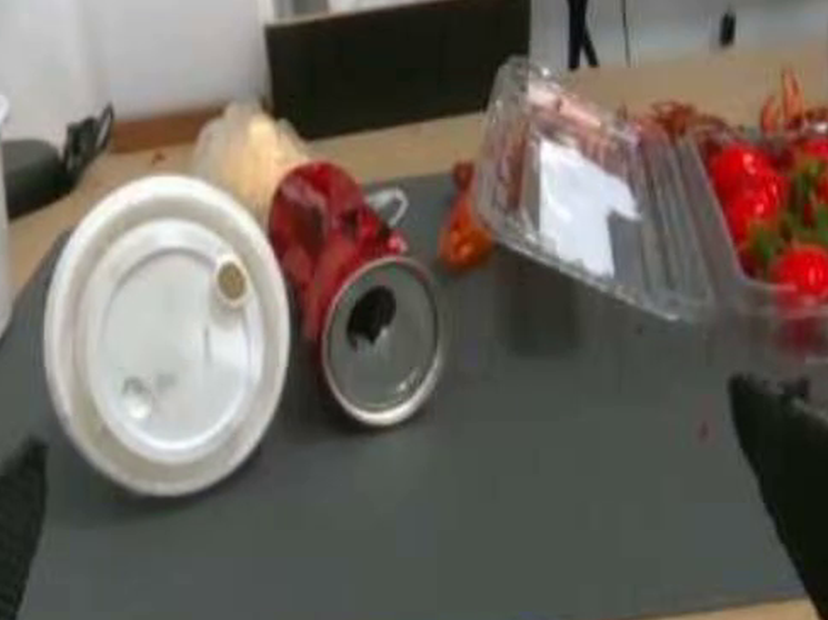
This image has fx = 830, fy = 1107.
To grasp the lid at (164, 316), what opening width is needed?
8.8 cm

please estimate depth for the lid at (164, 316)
29.3 cm

